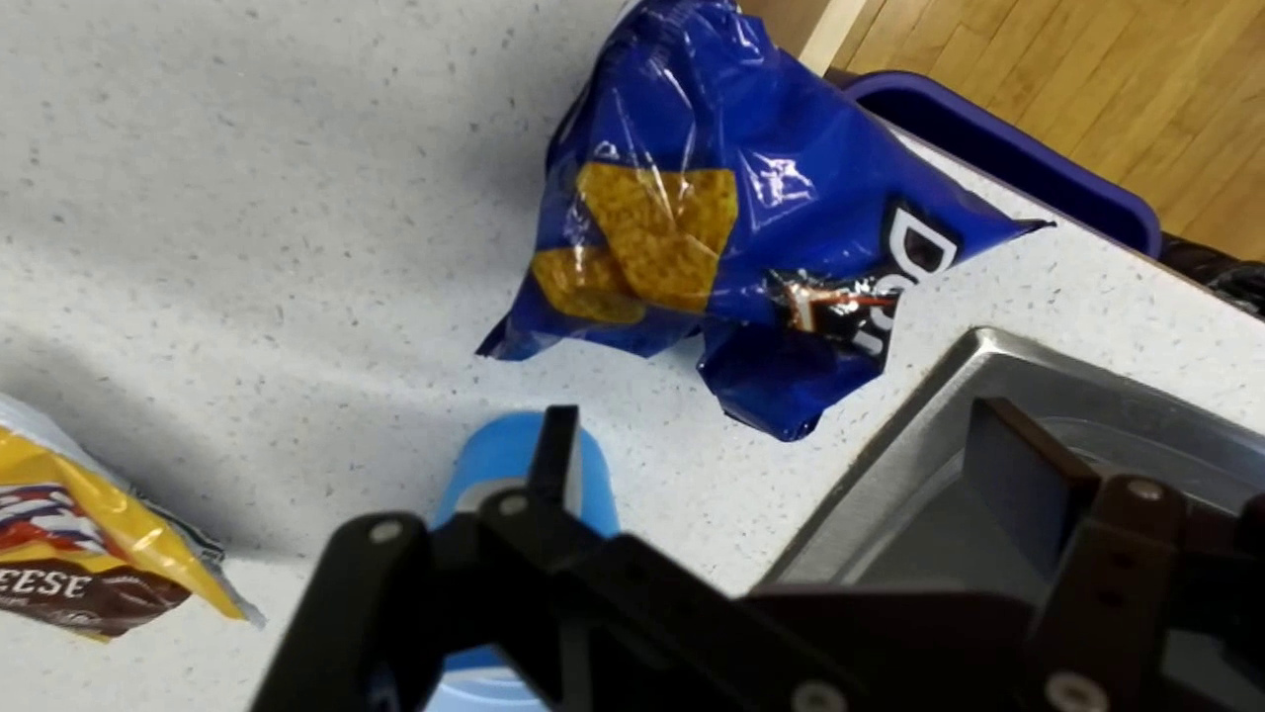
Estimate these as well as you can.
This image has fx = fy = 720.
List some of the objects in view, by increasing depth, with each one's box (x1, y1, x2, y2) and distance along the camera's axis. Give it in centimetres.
blue chip bag: [478, 0, 1034, 440]; 17.3 cm
yellow snack bag: [0, 395, 262, 640]; 25.2 cm
metal sink: [765, 328, 1265, 709]; 31.5 cm
dark blue plastic bin: [827, 71, 1161, 258]; 58.5 cm

